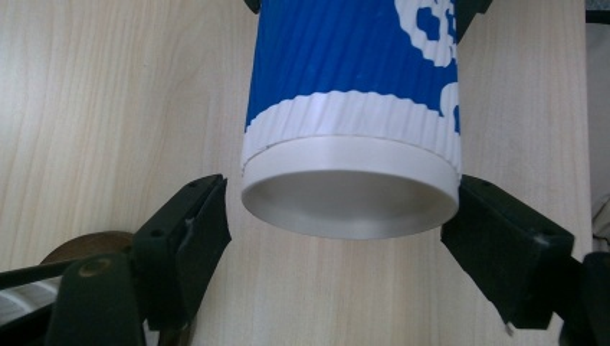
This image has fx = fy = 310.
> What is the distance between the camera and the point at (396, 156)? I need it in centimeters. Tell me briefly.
Around 6.6 cm.
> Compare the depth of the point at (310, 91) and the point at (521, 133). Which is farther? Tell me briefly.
The point at (521, 133) is deeper.
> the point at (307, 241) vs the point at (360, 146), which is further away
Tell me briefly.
The point at (307, 241), it's more distant.
